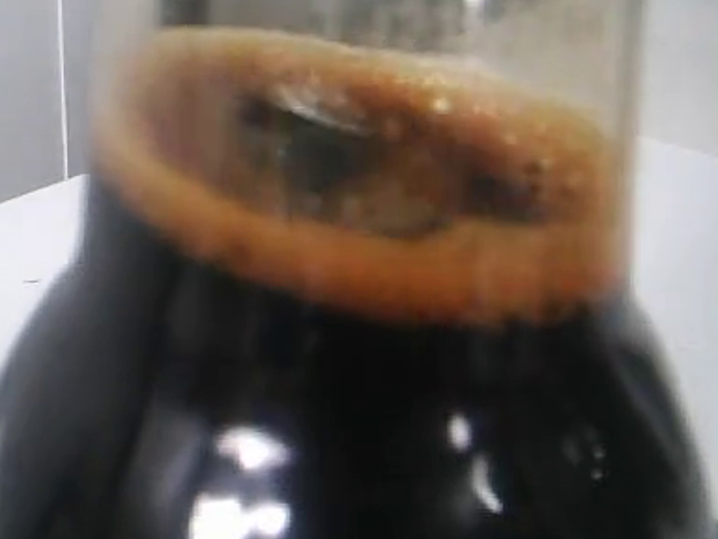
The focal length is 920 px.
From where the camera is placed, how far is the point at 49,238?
441 mm

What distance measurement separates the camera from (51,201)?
47.6cm

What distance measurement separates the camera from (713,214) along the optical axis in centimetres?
56.4

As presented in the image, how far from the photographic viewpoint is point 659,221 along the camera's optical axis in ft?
1.797

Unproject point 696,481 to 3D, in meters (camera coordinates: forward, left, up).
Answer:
(0.345, -0.122, -0.077)

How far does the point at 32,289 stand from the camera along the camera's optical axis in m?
0.400

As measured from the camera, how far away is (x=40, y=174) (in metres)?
1.058

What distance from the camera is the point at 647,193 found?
22.94 inches

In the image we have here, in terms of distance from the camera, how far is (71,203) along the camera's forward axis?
0.477 meters

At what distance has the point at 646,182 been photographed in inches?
23.54
